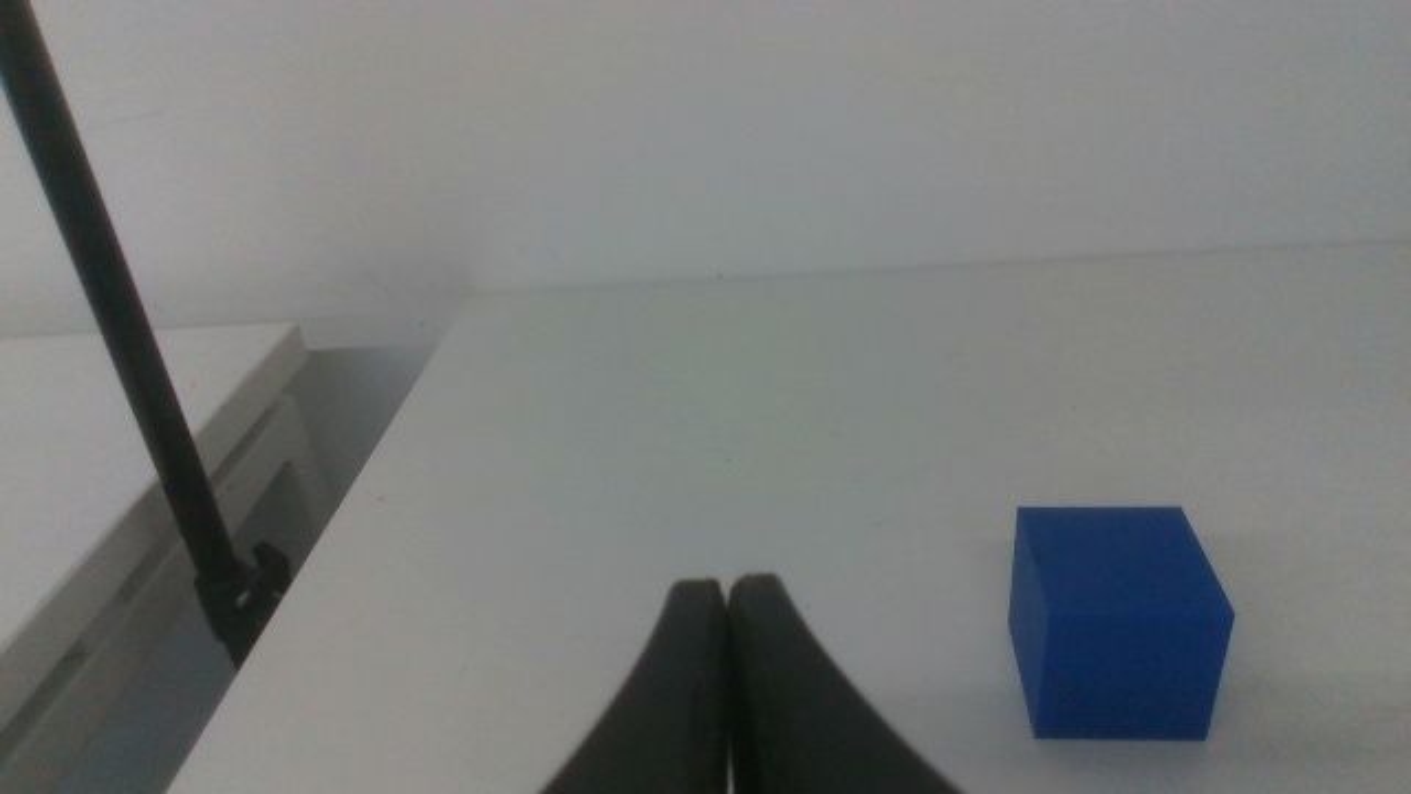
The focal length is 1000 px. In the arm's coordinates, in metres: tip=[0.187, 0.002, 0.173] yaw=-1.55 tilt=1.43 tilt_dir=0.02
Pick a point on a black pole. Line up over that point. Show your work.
Black pole: at (133, 351)
Going straight down, the gripper lands: below the picture
Error right in the picture ~ -0.240 m
Error up in the picture ~ 0.279 m
Picture right, in the arm's axes = (cos(yaw), sin(yaw)) = (cos(-1.55), sin(-1.55)) = (0.021, -1.000)
Picture up, in the arm's axes = (-sin(yaw), cos(yaw)) = (1.000, 0.021)
Move = error right * picture right + error up * picture up = -0.240 * (0.021, -1.000) + 0.279 * (1.000, 0.021) = (0.274, 0.246) m
New position = tip + move = (0.187, 0.002) + (0.274, 0.246) = (0.461, 0.248) m
Distance to move = sqrt(0.274**2 + 0.246**2) = 0.368 m
Lined up before the move (within 0.02 m)? 0.368 >= 0.02, so no
